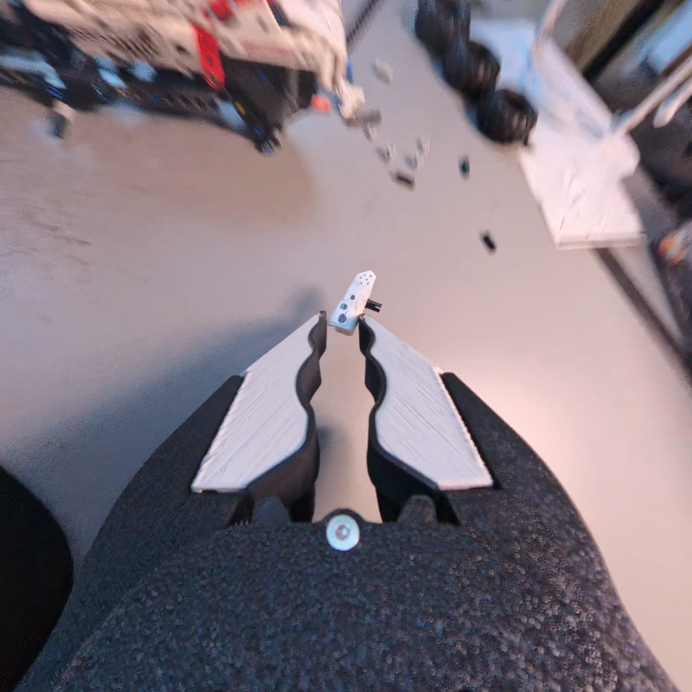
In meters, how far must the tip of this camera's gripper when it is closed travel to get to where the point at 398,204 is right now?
0.125

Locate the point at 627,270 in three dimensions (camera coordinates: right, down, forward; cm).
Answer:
(27.6, -7.4, 28.5)

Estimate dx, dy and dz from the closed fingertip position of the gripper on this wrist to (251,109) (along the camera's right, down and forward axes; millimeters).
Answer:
(-60, -134, 30)

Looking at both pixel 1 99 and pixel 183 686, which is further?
pixel 1 99

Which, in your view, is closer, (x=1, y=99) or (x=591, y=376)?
(x=1, y=99)

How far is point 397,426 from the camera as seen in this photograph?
0.253ft

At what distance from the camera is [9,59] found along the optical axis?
0.154m

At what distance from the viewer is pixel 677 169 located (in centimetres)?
202.7

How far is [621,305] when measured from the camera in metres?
0.266

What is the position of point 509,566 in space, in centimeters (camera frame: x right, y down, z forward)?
(2.7, 3.6, 4.8)

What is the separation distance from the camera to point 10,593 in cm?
9.8

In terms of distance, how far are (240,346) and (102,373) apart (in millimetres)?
63

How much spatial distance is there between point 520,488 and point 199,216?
0.201 metres

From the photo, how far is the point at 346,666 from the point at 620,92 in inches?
134.37

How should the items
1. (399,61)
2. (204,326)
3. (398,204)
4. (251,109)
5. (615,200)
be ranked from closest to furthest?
(204,326) < (251,109) < (398,204) < (399,61) < (615,200)

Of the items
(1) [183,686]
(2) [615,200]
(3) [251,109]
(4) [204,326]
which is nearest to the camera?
(1) [183,686]

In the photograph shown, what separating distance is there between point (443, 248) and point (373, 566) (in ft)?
0.724

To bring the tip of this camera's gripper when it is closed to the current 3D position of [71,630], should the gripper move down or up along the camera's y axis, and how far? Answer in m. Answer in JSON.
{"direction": "down", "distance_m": 0.057}

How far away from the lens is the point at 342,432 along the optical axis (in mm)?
161

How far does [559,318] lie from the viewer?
0.781 feet

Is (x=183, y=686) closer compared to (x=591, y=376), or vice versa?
(x=183, y=686)

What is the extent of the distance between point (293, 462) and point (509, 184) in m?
0.316

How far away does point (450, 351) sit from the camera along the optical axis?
198 millimetres

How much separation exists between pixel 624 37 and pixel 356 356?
210.8 centimetres

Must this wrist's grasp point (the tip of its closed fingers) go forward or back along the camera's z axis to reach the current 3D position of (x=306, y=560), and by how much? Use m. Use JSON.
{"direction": "back", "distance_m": 0.105}

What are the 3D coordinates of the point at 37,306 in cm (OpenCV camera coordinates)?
(-14.6, -1.9, 13.8)

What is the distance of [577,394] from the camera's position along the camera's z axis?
0.719ft
